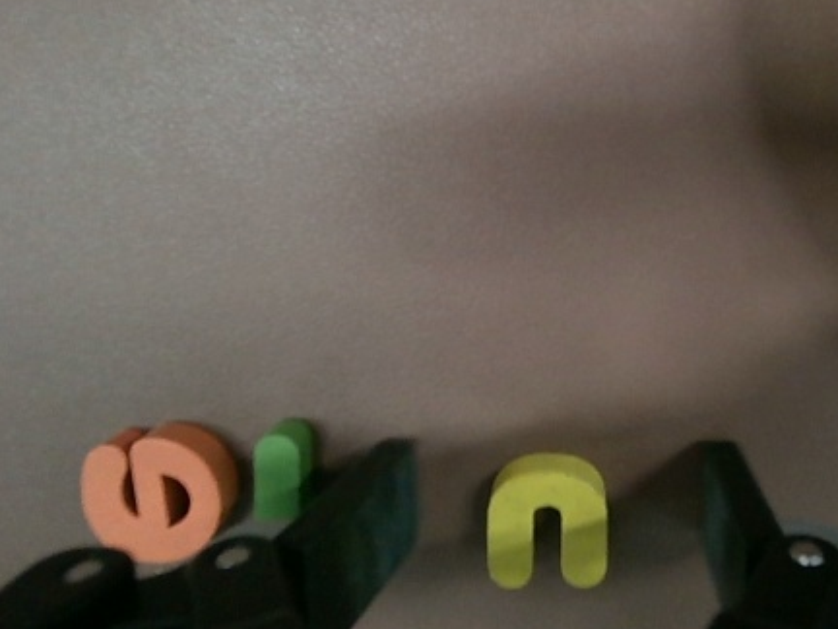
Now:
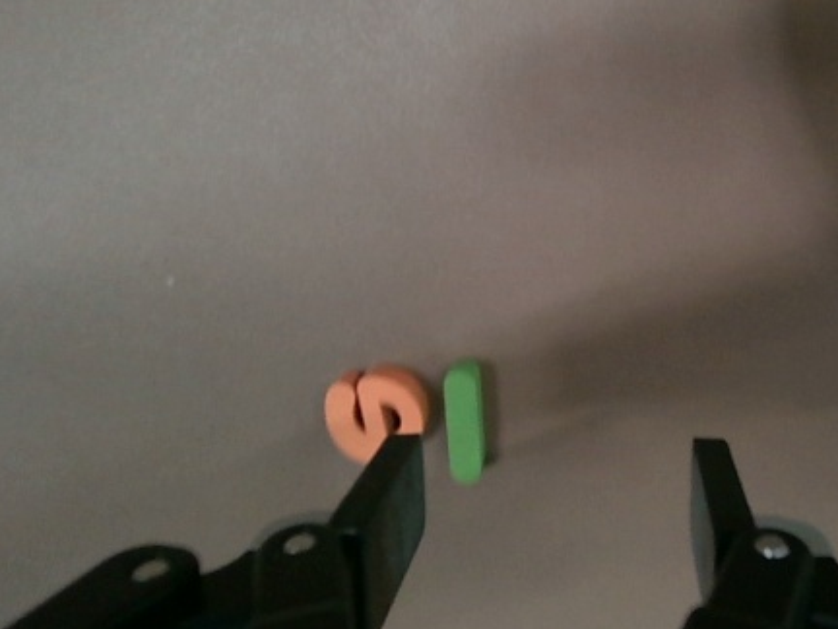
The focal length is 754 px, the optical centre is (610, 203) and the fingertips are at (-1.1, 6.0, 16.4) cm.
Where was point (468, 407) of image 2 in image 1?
[286, 484]
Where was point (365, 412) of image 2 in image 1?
[140, 487]
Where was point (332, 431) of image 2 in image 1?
[89, 512]
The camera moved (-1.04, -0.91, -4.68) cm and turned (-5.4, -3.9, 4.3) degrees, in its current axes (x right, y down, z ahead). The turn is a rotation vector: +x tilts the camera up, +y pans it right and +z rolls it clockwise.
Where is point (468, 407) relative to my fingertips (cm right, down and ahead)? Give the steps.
In image 1: (286, 484)
Lens distortion: small
Without the rotation = (286, 484) rotated by (5.4, 3.9, -4.3) degrees = (372, 420)
Shift in x = 372 - 468 = -96 px
Pixels from centre = 372 - 610 = -238 px
Depth = (focal length * move right - pixels from centre * move ahead) / shift = (754 * (-1.04) - (-238) * (-4.68)) / (-96) = (-784.16 - 1113.84) / (-96) = -1898 / (-96) = 19.8 cm
Right of the camera = (x - centre x) * depth / focal length = (468 - 610) * 19.8 / 754 = -3.7 cm
Down from the camera = (y - centre y) * depth / focal length = (407 - 203) * 19.8 / 754 = 5.4 cm
Offset = (right, down, depth) - fingertips = (-3.7, 5.4, 19.8) - (-1.1, 6.0, 16.4) = (-2.6, -0.6, 3.4) cm
Between the fingers? no
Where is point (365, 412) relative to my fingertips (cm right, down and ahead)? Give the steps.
In image 1: (140, 487)
Lens distortion: small
Without the rotation = (140, 487) rotated by (5.4, 3.9, -4.3) degrees = (240, 429)
Shift in x = 240 - 365 = -125 px
Pixels from centre = 240 - 610 = -370 px
Depth = (focal length * move right - pixels from centre * move ahead) / shift = (754 * (-1.04) - (-370) * (-4.68)) / (-125) = (-784.16 - 1731.6) / (-125) = -2515.76 / (-125) = 20.1 cm
Right of the camera = (x - centre x) * depth / focal length = (365 - 610) * 20.1 / 754 = -6.5 cm
Down from the camera = (y - centre y) * depth / focal length = (412 - 203) * 20.1 / 754 = 5.6 cm
Offset = (right, down, depth) - fingertips = (-6.5, 5.6, 20.1) - (-1.1, 6.0, 16.4) = (-5.4, -0.4, 3.7) cm
Between the fingers? no
